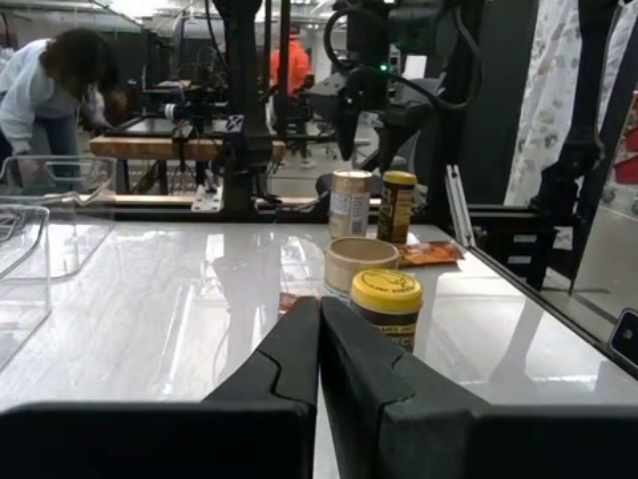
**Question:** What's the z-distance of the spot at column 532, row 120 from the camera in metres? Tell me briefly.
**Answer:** Its depth is about 3.08 m.

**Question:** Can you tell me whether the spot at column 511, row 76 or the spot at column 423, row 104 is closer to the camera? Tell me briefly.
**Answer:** The spot at column 423, row 104, I think.

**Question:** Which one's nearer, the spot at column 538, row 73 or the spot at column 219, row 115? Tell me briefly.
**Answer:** The spot at column 219, row 115 is nearer.

